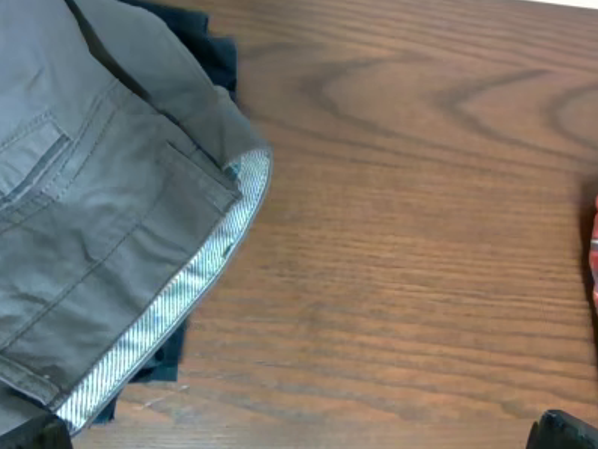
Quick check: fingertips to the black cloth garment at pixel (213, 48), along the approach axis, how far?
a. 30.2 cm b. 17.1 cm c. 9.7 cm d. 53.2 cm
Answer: a
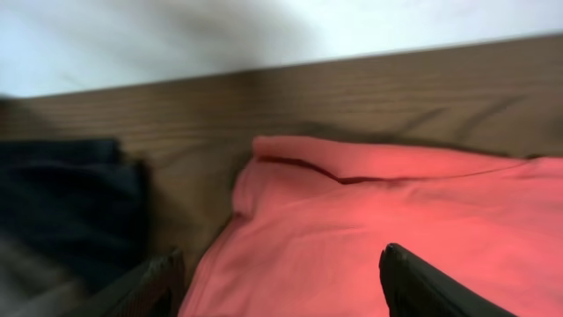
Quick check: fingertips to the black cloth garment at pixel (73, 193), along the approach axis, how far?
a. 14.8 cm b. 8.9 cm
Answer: b
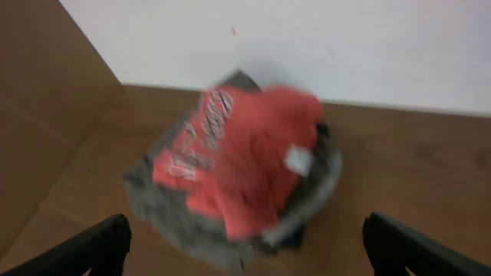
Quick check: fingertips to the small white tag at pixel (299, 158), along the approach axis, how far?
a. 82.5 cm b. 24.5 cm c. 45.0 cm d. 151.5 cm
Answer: b
